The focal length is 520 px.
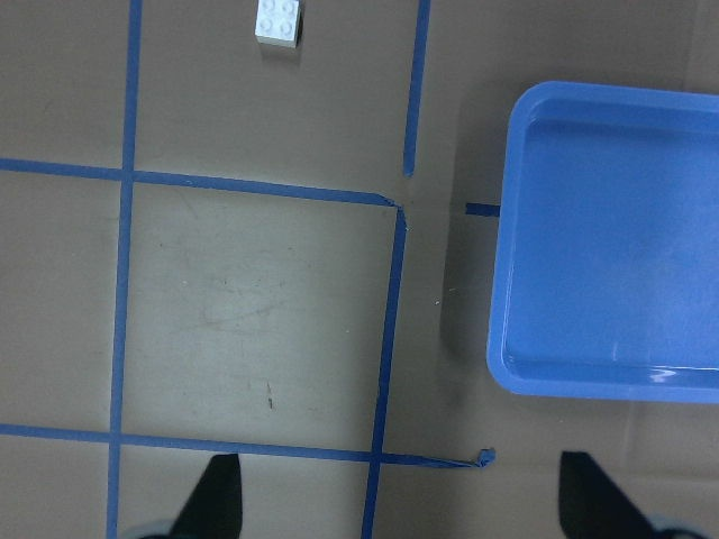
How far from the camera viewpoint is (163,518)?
0.487 m

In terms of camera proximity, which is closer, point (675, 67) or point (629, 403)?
point (675, 67)

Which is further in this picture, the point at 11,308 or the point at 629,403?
the point at 629,403

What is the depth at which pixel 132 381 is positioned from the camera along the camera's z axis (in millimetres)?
470

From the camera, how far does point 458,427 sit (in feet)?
1.601

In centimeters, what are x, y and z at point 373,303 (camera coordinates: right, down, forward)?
(1.0, 2.9, 47.1)

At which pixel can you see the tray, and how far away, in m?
(613, 240), 0.471 m

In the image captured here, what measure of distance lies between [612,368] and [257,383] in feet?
1.070

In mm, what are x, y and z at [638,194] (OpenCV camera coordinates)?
(248, -69, 467)

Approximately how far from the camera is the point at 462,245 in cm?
46.8

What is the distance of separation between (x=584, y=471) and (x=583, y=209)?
1.245 feet

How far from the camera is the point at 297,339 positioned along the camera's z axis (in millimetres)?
472

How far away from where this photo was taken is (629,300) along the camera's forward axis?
47.8 centimetres

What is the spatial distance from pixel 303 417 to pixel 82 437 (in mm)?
202

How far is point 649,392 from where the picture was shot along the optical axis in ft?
1.496

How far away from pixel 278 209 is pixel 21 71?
24.2 cm

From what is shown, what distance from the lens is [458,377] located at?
1.582ft
